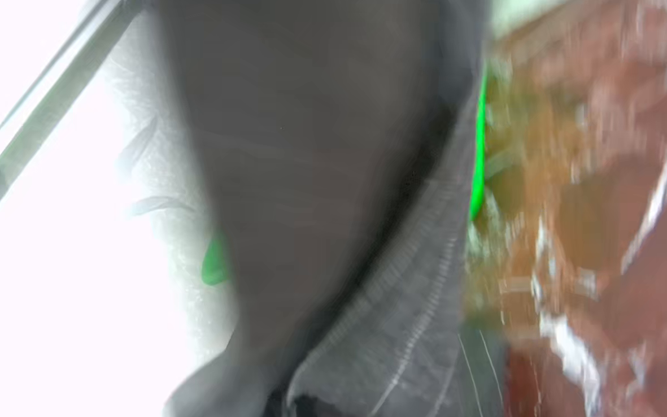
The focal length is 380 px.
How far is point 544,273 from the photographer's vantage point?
23.9 centimetres

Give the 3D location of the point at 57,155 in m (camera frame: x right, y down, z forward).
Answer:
(-0.385, -0.070, 0.488)

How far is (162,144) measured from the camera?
1.874 ft

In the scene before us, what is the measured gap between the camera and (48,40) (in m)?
0.49

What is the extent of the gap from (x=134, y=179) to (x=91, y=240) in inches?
3.94

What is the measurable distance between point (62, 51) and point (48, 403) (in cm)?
43.4

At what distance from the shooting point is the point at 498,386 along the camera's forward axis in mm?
222

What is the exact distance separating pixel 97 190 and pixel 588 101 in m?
0.56

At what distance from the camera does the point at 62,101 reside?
0.50 meters

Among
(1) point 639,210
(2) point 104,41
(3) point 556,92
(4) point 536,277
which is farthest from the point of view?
(2) point 104,41

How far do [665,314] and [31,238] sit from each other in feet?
2.00

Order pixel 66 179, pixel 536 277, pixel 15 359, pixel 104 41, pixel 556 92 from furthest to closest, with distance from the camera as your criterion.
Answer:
pixel 104 41 > pixel 66 179 > pixel 15 359 > pixel 556 92 > pixel 536 277

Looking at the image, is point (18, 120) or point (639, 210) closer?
point (639, 210)

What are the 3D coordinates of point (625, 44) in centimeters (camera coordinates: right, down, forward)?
(19.1, -10.2, 27.2)

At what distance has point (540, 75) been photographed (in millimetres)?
318

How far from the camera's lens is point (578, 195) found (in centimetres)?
24.7

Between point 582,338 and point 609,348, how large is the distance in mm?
12

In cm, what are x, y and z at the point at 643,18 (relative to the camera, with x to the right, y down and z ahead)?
(20.2, -11.8, 27.1)

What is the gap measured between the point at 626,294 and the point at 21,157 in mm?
623

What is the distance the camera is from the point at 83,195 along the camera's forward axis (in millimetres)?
501

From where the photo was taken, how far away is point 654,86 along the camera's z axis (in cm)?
24.2

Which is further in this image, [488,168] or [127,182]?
[127,182]

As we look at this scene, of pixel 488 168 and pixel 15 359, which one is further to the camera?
pixel 15 359
